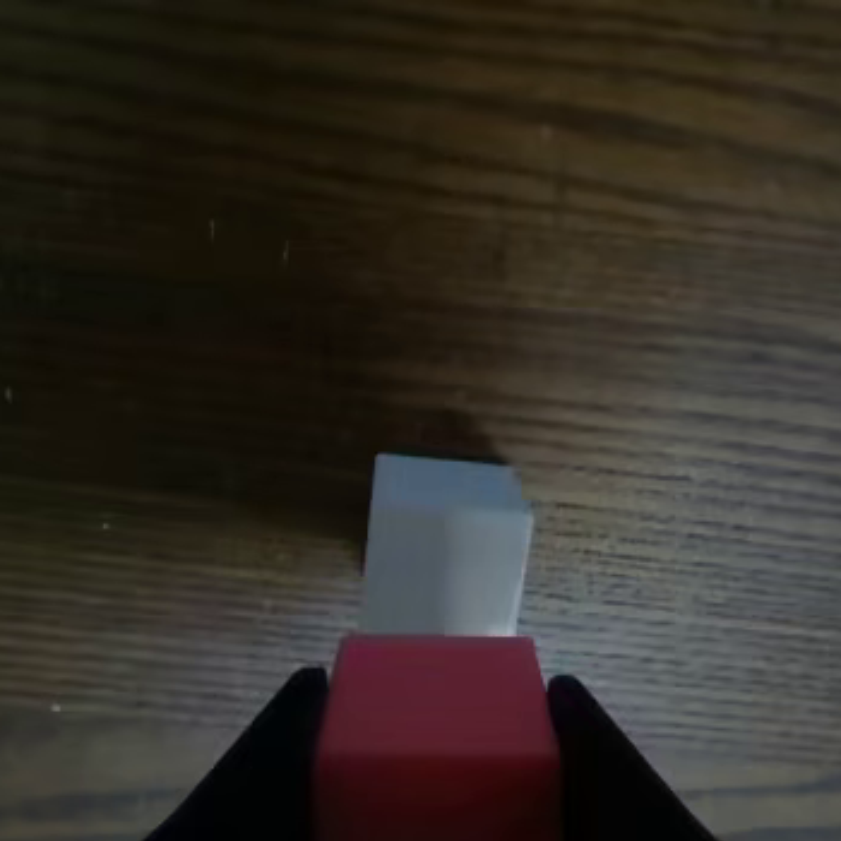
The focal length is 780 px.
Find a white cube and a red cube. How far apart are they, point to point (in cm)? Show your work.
White cube: pixel (450, 551), depth ≈ 12.3 cm
Red cube: pixel (438, 770), depth ≈ 8.1 cm
Gap in the image plane ≈ 1.7 cm
Depth gap = 12.3 − 8.1 = 4.2 cm
Distance = √(gap in the image plane² + depth gap²) = √(1.7² + 4.2²) = 4.5 cm
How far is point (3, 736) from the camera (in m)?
0.158
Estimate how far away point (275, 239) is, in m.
0.136
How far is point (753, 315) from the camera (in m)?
0.143
